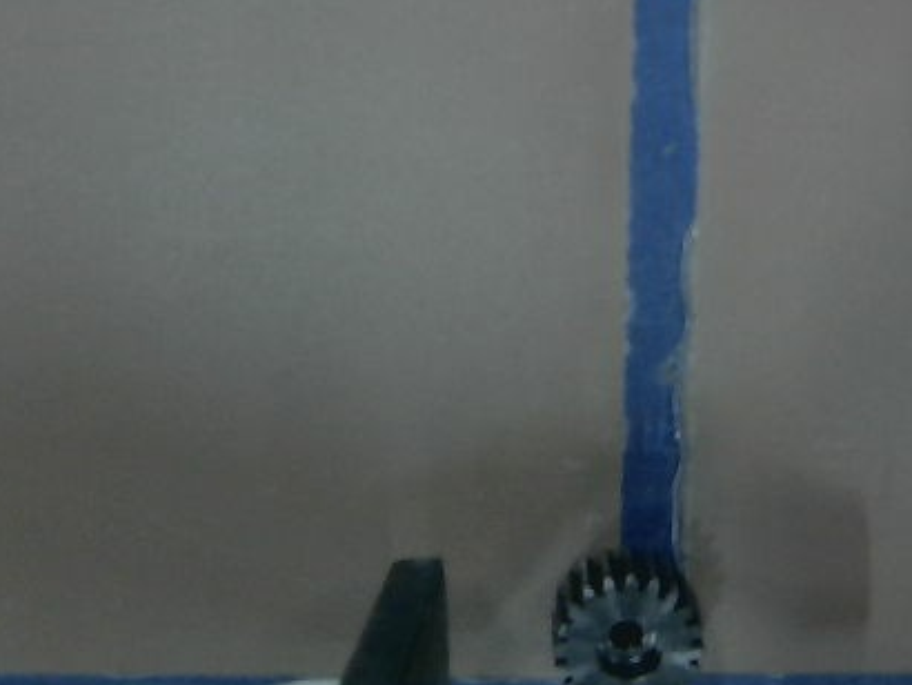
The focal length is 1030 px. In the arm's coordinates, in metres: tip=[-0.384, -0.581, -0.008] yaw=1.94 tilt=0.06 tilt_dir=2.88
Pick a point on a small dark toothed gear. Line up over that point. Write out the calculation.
Small dark toothed gear: pixel (626, 612)
Spot straight below the gripper: (679, 598)
Offset right in the picture ~ -0.008 m
Offset up in the picture ~ 0.003 m
Picture right, in the arm's axes = (cos(yaw), sin(yaw)) = (cos(1.94), sin(1.94)) = (-0.361, 0.933)
Picture up, in the arm's axes = (-sin(yaw), cos(yaw)) = (-0.933, -0.361)
Move = offset right * picture right + offset up * picture up = -0.008 * (-0.361, 0.933) + 0.003 * (-0.933, -0.361) = (0.000, -0.009) m
Target = tip + move = (-0.384, -0.581) + (0.000, -0.009) = (-0.384, -0.590) m
Length of the move = sqrt(0.000**2 + (-0.009)**2) = 0.009 m
Lined up already (within 0.02 m)? 0.009 < 0.02, so yes
